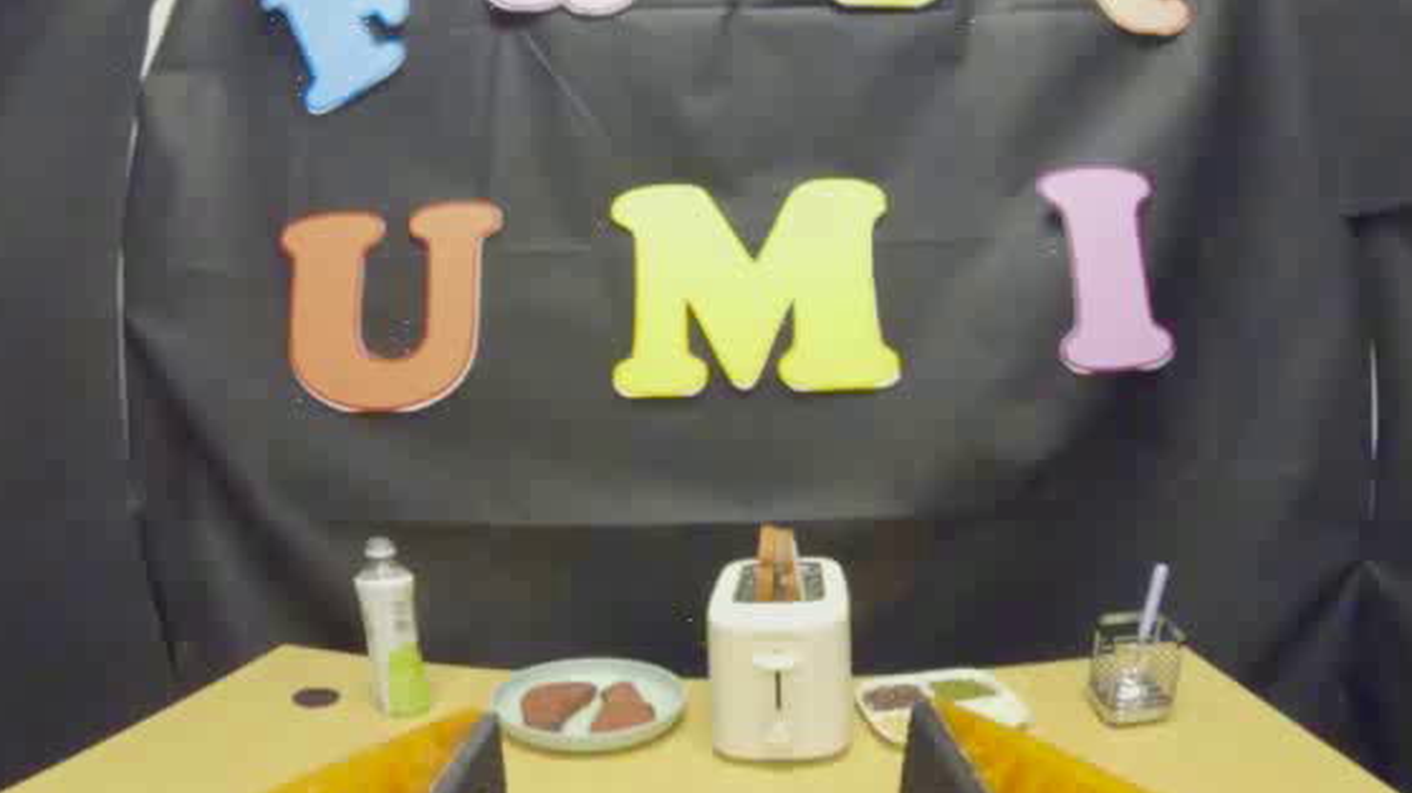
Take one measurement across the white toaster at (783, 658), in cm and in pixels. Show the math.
Physical size ≈ 12.5 cm
Edges: (707, 662), (849, 656)
Apparent size = √((849 - 707)² + (662 - 656)²) = 142 px
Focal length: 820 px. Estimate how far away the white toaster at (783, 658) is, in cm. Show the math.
Distance from the camera = focal length · physical size / apparent size = 820 · 12.5 / 142 = 72.2 cm
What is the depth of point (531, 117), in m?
1.022
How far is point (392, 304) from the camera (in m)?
1.004
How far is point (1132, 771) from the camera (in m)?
0.553
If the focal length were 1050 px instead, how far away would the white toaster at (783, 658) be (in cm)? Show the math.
Distance from the camera = focal length · physical size / apparent size = 1050 · 12.5 / 142 = 92.4 cm
